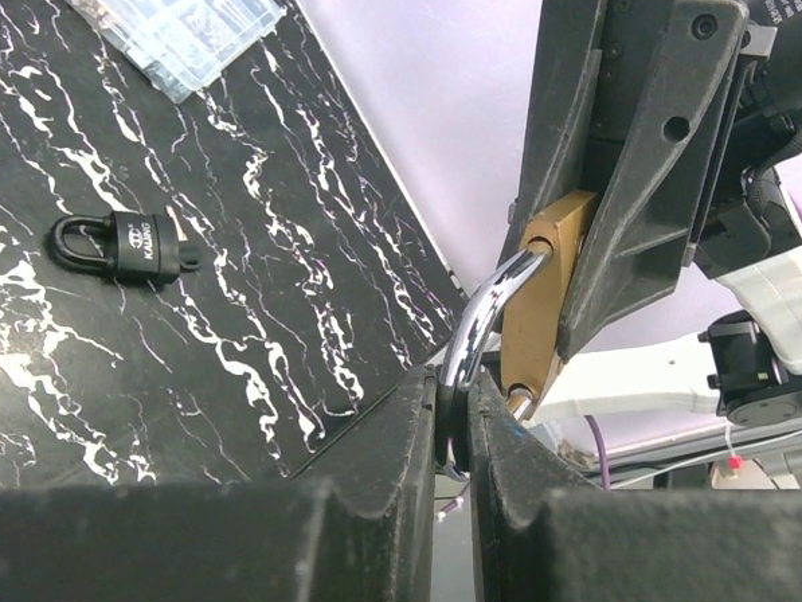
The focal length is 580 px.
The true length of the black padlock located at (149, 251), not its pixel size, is 11.9 cm.
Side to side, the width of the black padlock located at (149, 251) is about 5.4 cm.
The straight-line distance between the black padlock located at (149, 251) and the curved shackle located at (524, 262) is 40.0 cm.
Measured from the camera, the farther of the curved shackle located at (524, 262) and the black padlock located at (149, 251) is the black padlock.
